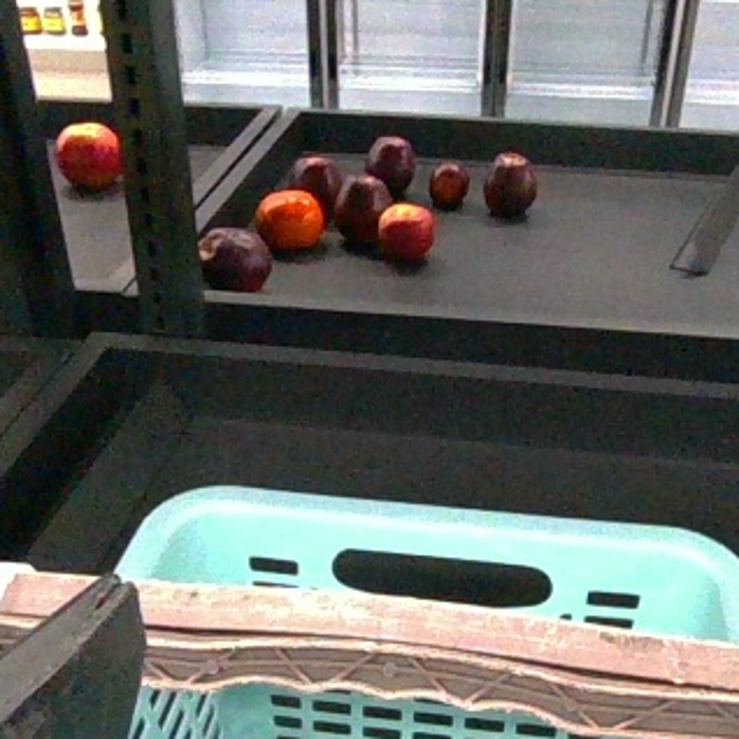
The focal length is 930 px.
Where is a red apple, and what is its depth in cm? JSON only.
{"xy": [407, 228], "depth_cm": 119.3}
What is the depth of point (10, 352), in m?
0.861
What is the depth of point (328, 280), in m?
1.170
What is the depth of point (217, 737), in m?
0.471
